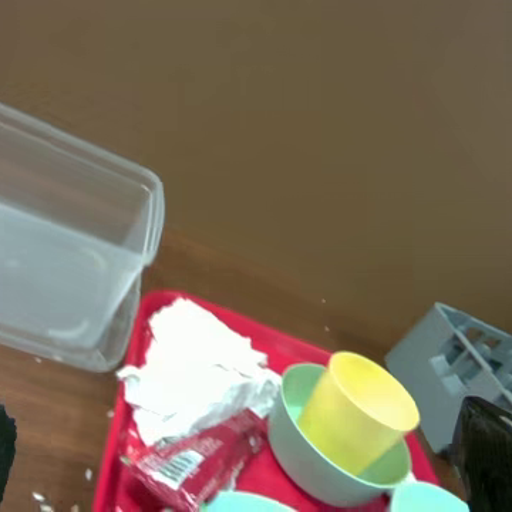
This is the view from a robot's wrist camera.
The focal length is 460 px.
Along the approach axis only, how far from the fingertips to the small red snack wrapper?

12.4 centimeters

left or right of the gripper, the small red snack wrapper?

left

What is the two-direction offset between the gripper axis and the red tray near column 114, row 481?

7.0 centimeters left, 16.9 centimeters down

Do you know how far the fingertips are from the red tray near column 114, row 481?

21.7 centimeters

